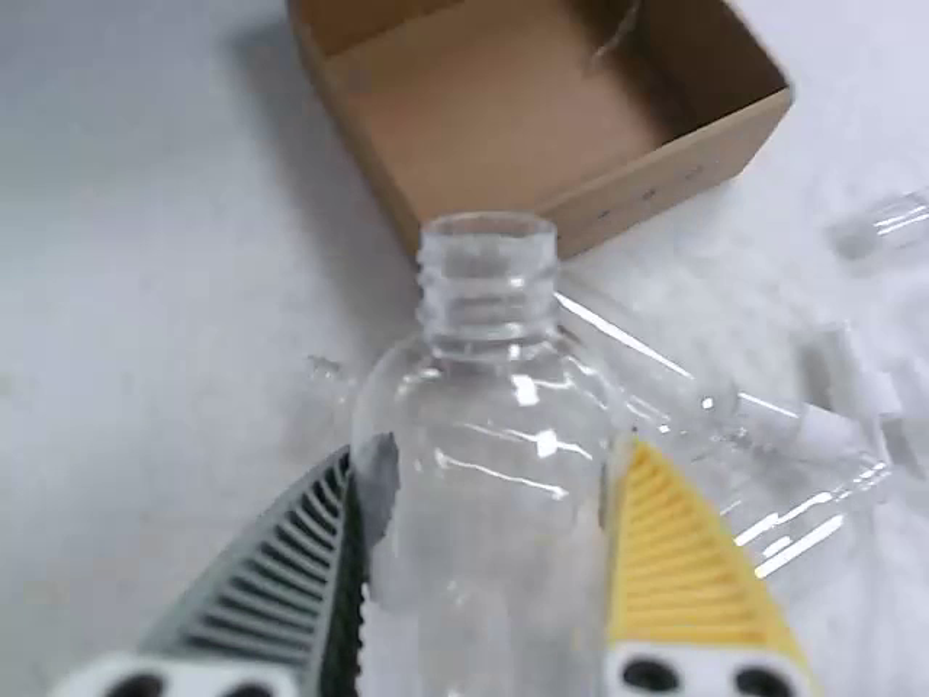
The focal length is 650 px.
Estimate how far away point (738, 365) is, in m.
0.270
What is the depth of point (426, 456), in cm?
12.6
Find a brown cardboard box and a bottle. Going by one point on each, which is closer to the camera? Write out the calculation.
Brown cardboard box: at (472, 105), depth ~ 31.2 cm
Bottle: at (491, 402), depth ~ 12.7 cm
Compare the depths: 12.7 < 31.2
Answer: bottle
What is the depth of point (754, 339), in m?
0.275
